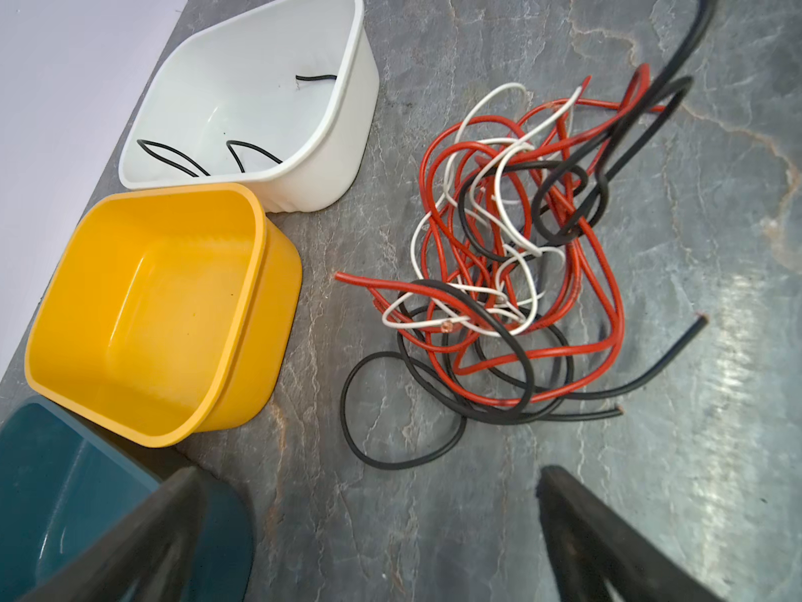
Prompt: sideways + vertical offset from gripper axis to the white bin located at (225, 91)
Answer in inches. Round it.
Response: The alignment correction needed for the white bin located at (225, 91) in the gripper's own frame is 6 in to the left and 4 in up.

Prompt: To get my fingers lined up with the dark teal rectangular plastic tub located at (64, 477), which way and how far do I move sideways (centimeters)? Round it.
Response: For the dark teal rectangular plastic tub located at (64, 477): 27 cm to the left.

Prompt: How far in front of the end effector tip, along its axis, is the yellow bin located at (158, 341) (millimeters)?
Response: Around 205 mm to go.

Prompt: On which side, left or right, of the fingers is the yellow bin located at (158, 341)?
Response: That's left.

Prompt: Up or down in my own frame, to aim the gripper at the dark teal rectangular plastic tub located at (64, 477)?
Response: In the tool frame, the vertical direction toward the dark teal rectangular plastic tub located at (64, 477) is down.

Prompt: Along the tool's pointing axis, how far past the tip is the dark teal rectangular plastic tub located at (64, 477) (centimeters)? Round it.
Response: 15 cm ahead.

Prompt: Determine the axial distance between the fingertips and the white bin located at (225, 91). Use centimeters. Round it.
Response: 37 cm more.

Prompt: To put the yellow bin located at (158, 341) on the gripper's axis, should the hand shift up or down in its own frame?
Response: For pointing at the yellow bin located at (158, 341), the required vertical shift in the tool frame is down.

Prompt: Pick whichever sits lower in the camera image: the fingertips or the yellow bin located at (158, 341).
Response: In the camera image, the fingertips appear lower than the yellow bin located at (158, 341).

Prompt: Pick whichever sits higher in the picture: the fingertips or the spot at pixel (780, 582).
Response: In the picture, the fingertips appear higher than the spot at pixel (780, 582).

